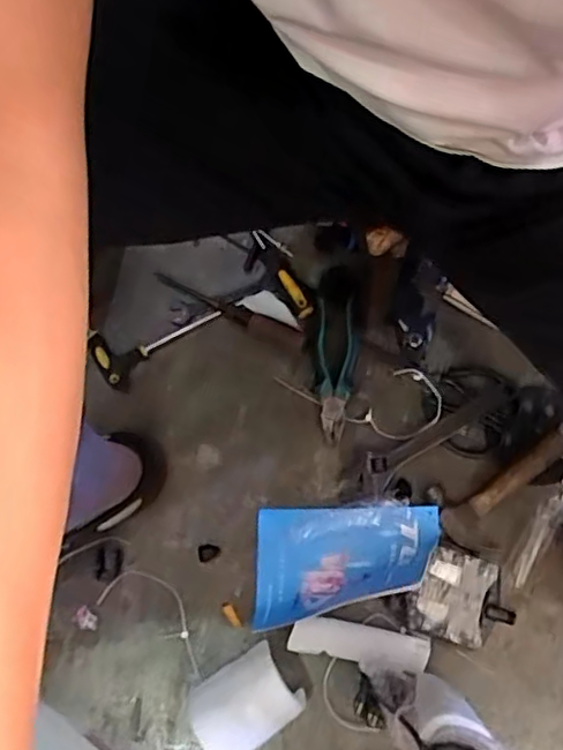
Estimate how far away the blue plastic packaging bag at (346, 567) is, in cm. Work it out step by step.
Opposite edges: (255, 550), (438, 543)
Actual size across the line of sight ~ 20.5 cm
Apparent size = sqrt((438 - 255)**2 + (550 - 543)**2) = 183 px
Focal length ~ 700 px
Depth = focal length * actual size / apparent size = 700 * 20.5 / 183 = 78.4 cm
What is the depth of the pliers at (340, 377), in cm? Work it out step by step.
Opposite edges: (335, 303), (335, 441)
Actual size across the line of sight ~ 16.8 cm
Apparent size = 441 - 303 = 138 px
Depth = focal length * actual size / apparent size = 700 * 16.8 / 138 = 85.2 cm
